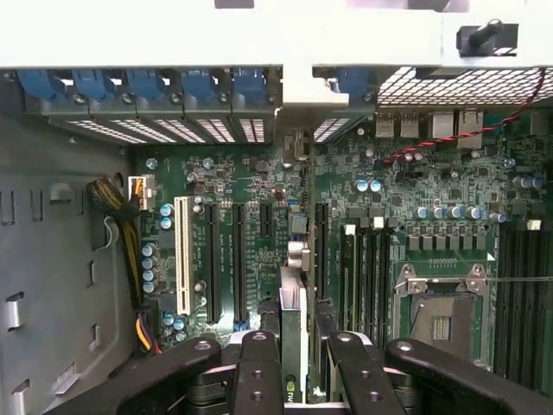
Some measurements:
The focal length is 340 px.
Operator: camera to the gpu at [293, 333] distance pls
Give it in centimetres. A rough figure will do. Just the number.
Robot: 13
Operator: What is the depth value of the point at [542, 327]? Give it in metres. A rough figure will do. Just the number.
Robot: 0.27
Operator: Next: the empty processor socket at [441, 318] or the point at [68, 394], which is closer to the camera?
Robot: point at [68, 394]
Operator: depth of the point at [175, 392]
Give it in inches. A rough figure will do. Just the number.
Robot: 4
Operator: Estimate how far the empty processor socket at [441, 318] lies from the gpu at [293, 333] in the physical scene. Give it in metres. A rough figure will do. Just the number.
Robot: 0.18
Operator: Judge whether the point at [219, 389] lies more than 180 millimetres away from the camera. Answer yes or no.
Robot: no
